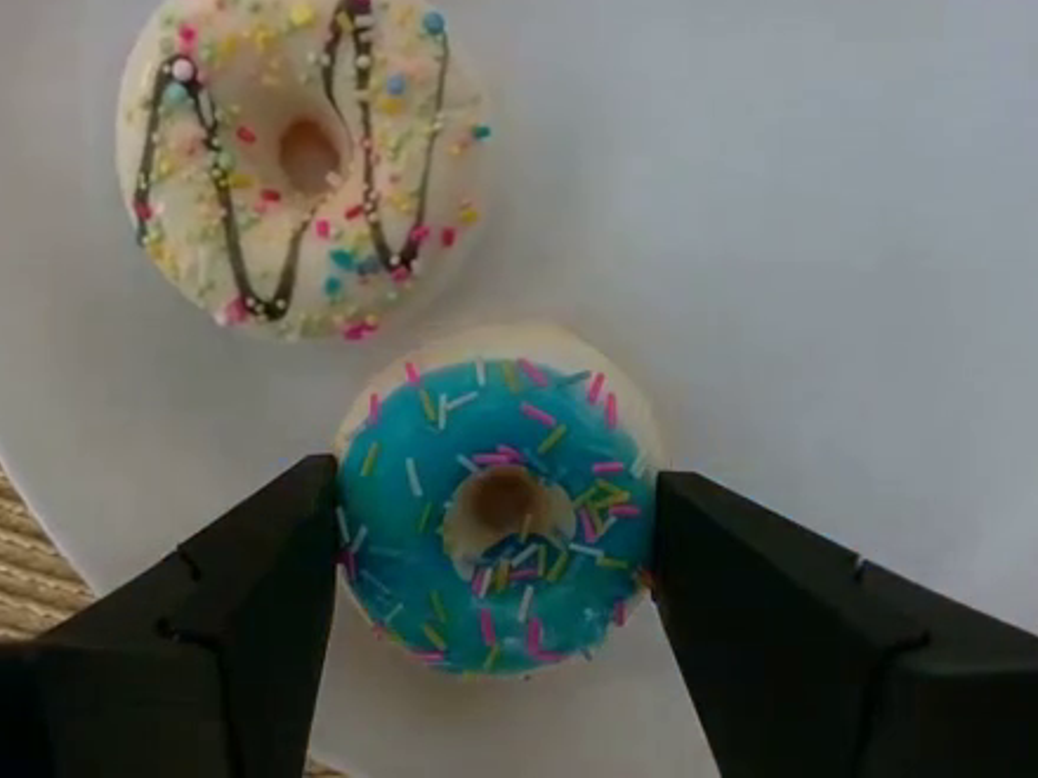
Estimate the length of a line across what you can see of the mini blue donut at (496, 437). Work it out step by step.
Real size ≈ 4.2 cm
Edges: (495, 359), (495, 673)
Apparent size = 673 − 359 = 314 px
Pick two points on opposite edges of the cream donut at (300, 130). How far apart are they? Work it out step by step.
Real size ≈ 4.5 cm
Edges: (116, 143), (480, 143)
Apparent size = 480 − 116 = 364 px
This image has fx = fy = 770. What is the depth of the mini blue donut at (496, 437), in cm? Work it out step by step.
Depth = focal length × real size / apparent size = 770 × 4.2 / 314 = 10.3 cm
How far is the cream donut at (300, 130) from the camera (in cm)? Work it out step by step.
Depth = focal length × real size / apparent size = 770 × 4.5 / 364 = 9.5 cm
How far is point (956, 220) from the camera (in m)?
0.11
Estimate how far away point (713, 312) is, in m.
0.11
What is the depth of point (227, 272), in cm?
9.5
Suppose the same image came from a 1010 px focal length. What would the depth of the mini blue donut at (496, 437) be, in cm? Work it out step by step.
Depth = focal length × real size / apparent size = 1010 × 4.2 / 314 = 13.5 cm
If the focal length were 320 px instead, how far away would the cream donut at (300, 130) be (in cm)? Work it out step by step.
Depth = focal length × real size / apparent size = 320 × 4.5 / 364 = 4.0 cm
